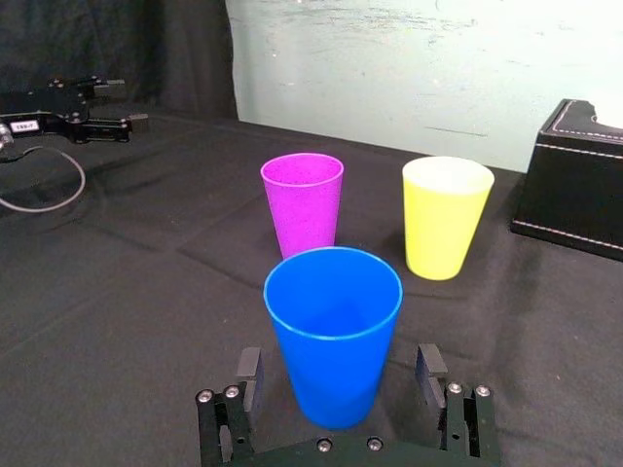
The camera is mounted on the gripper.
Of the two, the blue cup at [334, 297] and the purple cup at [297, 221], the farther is the purple cup.
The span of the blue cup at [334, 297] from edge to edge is 0.05 meters.
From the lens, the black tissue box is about 0.31 meters away.
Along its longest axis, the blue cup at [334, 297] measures 0.09 meters.
